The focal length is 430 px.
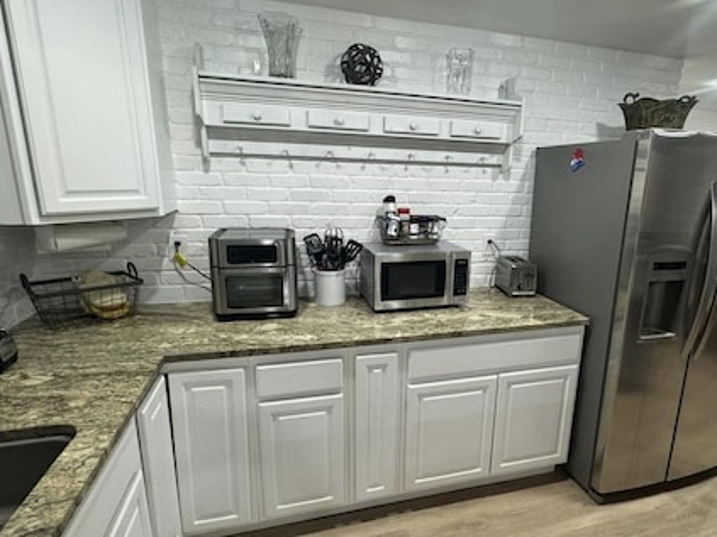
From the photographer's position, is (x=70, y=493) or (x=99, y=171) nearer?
(x=70, y=493)

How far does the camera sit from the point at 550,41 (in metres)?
2.38

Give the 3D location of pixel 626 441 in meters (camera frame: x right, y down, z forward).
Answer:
(1.33, 0.86, 1.94)

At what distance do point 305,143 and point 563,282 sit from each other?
1527mm

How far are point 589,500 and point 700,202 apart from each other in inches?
61.8

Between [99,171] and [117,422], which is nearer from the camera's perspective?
[117,422]

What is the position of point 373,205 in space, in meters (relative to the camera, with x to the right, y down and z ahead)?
(0.11, -0.34, 2.38)

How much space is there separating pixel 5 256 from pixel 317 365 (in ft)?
4.34

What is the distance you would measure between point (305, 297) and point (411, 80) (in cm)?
128

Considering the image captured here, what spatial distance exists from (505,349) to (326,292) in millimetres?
928

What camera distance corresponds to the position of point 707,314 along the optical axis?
182cm

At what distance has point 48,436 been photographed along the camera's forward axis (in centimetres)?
123

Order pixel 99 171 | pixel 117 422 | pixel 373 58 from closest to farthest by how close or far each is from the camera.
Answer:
pixel 117 422 → pixel 99 171 → pixel 373 58

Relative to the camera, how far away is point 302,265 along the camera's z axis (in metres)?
2.35

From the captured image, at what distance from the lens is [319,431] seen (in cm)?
186

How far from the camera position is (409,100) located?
7.17 feet

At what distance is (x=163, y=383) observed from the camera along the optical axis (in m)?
1.68

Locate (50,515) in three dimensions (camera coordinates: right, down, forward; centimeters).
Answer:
(-58, 48, 91)

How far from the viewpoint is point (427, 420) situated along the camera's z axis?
1.96 meters

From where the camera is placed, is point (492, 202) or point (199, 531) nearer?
point (199, 531)

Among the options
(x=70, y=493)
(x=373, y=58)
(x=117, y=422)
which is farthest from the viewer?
(x=373, y=58)

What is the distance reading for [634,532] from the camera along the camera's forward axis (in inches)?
72.2

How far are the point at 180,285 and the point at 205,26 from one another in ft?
4.01
